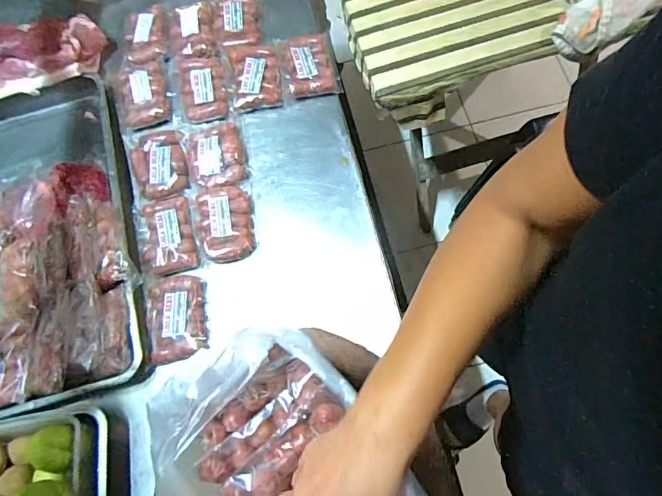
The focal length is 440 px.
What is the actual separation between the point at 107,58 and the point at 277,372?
2.671ft

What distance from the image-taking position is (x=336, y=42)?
165.1cm

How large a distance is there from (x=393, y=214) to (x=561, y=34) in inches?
29.75

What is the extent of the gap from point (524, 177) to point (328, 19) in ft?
5.339

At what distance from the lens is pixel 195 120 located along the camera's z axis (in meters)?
0.826

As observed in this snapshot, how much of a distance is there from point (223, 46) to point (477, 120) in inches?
37.36

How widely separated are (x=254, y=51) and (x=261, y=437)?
70.5cm

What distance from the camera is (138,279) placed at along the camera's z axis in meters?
0.710

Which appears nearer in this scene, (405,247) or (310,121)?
(310,121)

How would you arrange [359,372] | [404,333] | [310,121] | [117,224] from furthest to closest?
[310,121] > [117,224] > [359,372] > [404,333]

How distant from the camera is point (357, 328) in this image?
2.340 feet

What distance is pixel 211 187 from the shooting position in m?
0.770

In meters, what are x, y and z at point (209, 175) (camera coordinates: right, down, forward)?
(-0.209, -0.126, 0.776)

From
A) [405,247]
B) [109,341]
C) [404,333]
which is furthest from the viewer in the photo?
[405,247]

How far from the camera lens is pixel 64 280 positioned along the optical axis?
27.08 inches

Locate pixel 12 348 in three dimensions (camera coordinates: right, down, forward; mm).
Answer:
(-481, 153, 695)

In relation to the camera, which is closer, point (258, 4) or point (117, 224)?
point (117, 224)

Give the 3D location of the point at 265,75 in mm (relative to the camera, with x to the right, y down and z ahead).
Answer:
(-120, -322, 832)

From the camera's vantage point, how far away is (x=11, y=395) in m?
0.673

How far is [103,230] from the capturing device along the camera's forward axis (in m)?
0.723

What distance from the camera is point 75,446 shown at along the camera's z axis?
61.3 centimetres

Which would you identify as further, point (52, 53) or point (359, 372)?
point (52, 53)

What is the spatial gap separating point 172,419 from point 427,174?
1040 mm
